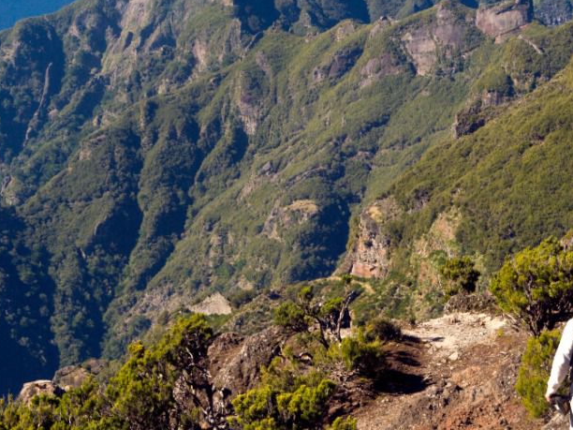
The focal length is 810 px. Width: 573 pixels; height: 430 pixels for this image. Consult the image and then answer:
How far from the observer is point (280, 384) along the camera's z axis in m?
38.9

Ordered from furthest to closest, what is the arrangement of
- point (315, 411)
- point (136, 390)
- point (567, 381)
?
point (136, 390) → point (315, 411) → point (567, 381)

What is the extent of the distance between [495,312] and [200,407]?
64.0 ft

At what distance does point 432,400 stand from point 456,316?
19.6 metres

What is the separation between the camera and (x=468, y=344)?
44943 mm

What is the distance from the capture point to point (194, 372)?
46205mm

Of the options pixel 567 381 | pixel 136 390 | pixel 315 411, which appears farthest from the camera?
pixel 136 390

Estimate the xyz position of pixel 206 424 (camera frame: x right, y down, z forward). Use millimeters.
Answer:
(-4227, 11207, 43896)

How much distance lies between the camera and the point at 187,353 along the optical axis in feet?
152

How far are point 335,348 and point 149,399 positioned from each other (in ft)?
31.2

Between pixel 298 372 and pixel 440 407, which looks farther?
pixel 298 372

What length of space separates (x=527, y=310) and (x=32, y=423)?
2629 cm

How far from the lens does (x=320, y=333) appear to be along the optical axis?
47485 mm

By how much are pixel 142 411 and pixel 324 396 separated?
10697 millimetres

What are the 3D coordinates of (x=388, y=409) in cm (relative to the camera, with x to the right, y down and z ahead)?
(474, 900, 3746)

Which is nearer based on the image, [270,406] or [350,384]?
[270,406]

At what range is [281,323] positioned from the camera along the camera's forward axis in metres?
50.6

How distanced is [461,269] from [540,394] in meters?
34.6

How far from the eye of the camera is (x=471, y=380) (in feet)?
123

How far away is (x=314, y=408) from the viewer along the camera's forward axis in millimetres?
32500

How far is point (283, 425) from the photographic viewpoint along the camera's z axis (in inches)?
1286

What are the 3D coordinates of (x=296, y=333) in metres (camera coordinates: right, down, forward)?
(0.65, 7.18, 49.48)

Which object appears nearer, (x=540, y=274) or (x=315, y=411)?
(x=315, y=411)
